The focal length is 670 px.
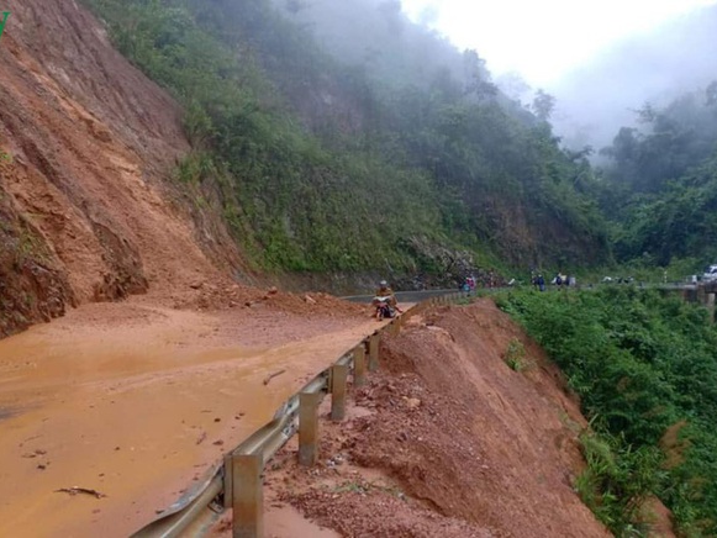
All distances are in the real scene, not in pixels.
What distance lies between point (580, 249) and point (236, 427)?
5515 cm

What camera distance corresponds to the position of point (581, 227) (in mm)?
58407

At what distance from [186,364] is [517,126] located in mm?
53313

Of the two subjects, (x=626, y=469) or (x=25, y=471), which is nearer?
(x=25, y=471)

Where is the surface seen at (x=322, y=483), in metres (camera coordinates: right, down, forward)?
(-0.28, 1.70, 5.27)

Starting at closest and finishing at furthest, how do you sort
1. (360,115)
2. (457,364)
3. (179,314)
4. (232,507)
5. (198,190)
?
1. (232,507)
2. (457,364)
3. (179,314)
4. (198,190)
5. (360,115)

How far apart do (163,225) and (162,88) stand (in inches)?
498

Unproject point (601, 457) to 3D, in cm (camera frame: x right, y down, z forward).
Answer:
(482, 373, 1332)

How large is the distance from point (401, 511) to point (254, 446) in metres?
1.32

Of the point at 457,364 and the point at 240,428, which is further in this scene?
the point at 457,364

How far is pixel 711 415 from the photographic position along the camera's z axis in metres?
23.2

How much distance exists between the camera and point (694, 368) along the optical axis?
24.7m

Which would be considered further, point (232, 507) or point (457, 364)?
point (457, 364)

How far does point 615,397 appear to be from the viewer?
18.1 meters

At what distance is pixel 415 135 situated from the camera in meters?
52.6

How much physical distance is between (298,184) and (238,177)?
14.3 feet

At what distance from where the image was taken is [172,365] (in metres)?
10.8

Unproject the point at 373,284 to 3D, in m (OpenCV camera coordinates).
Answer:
(0.79, 0.83, 36.03)

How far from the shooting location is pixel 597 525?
32.7 ft

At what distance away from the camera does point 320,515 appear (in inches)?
183

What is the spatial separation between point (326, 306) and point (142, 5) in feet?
83.1

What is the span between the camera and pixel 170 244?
19656 millimetres

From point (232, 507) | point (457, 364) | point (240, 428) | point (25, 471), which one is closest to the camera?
point (232, 507)
